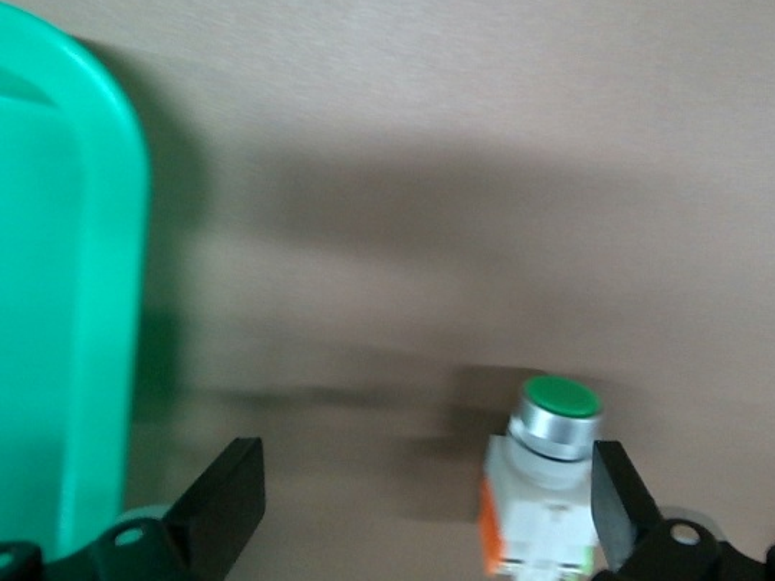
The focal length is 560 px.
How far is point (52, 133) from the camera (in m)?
0.159
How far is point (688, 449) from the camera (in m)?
0.214
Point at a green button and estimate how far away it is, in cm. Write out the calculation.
Position in the image: (564, 397)
Edges: (526, 384), (599, 409)
Size in pixels = √((599 - 526)² + (409 - 384)²) = 77 px
True size ≈ 2.5 cm
Depth = focal length × true size / size in pixels = 560 × 2.5 / 77 = 18.2 cm
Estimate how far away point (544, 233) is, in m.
0.186
